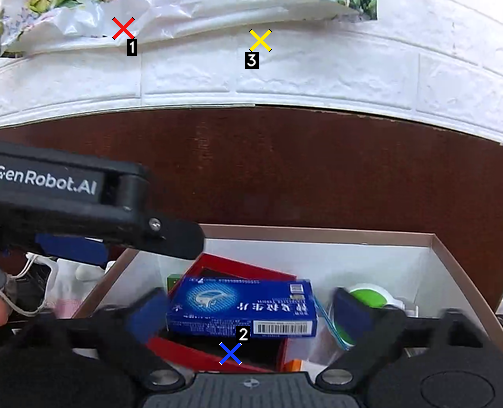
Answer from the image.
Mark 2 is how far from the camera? Relative to the camera, mark 2 sits at a depth of 0.183 meters.
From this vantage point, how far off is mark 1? The range from the camera to mark 1 is 0.250 meters.
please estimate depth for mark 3 The distance between the lens and mark 3 is 0.270 meters.
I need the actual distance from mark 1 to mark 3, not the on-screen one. Between mark 1 and mark 3, the distance is 0.146 meters.
